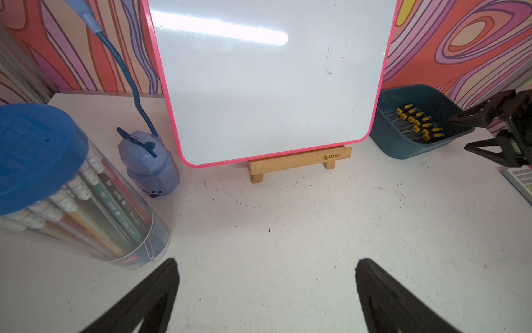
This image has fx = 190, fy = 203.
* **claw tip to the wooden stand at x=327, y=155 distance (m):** 0.263
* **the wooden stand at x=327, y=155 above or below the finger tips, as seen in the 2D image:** above
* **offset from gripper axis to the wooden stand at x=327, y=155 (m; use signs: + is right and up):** 0.108, -0.047
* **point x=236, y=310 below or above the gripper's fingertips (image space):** below
